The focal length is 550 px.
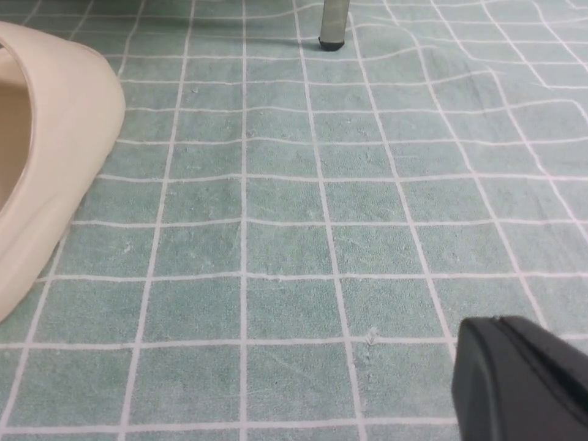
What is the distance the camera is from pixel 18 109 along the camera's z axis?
34.1cm

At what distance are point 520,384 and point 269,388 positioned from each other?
6.76 inches

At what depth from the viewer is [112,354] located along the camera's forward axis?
251 mm

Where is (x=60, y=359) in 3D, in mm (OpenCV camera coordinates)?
(-106, 63, 248)

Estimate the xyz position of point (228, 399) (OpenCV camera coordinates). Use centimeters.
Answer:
(-2.8, 7.8, 24.0)

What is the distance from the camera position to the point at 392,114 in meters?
0.411

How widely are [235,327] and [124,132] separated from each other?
0.181 meters

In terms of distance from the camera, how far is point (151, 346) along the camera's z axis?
256 mm

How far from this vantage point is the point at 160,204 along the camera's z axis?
328mm

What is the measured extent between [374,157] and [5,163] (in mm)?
229

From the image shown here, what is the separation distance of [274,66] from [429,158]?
0.519 feet

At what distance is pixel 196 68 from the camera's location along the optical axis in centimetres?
44.6

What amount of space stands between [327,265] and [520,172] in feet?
0.511

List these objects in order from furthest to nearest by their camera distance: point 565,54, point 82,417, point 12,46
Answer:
point 565,54 > point 12,46 > point 82,417

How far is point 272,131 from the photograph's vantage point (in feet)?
1.272

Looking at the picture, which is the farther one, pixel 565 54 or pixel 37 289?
pixel 565 54

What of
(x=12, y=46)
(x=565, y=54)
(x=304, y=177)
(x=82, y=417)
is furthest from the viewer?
(x=565, y=54)

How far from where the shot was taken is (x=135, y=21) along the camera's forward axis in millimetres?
503

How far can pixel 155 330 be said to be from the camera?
0.263m

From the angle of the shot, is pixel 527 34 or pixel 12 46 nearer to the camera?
pixel 12 46

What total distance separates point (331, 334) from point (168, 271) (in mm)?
91

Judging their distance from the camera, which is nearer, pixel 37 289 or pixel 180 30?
pixel 37 289

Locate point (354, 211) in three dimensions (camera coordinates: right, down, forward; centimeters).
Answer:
(3.6, -0.6, 33.3)
